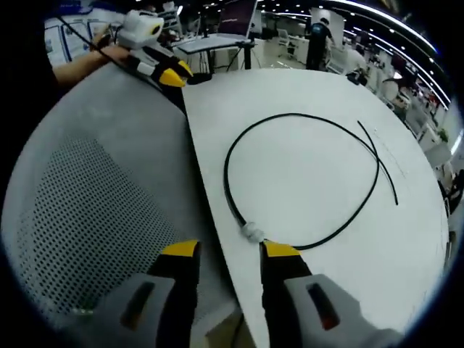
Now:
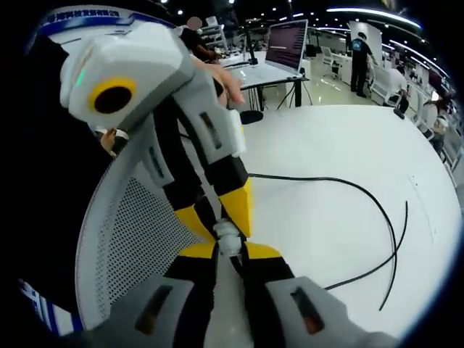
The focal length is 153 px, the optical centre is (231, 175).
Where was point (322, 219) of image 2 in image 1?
[279, 148]
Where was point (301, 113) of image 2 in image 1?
[250, 73]
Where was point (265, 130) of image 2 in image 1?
[214, 88]
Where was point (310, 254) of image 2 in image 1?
[273, 181]
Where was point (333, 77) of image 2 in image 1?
[289, 58]
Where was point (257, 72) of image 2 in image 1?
[207, 41]
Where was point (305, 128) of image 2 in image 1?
[253, 84]
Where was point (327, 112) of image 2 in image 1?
[276, 73]
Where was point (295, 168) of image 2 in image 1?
[244, 111]
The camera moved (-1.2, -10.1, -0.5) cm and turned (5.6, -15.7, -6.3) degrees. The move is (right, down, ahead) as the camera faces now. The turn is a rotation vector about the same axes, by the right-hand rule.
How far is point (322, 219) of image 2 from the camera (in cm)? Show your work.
Same point in image 1: (279, 148)
Lens distortion: too large to triangulate
Depth by eye ≈ 26.4 cm
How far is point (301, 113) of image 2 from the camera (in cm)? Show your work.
Same point in image 1: (250, 73)
Lens distortion: too large to triangulate
Depth by eye ≈ 52.6 cm
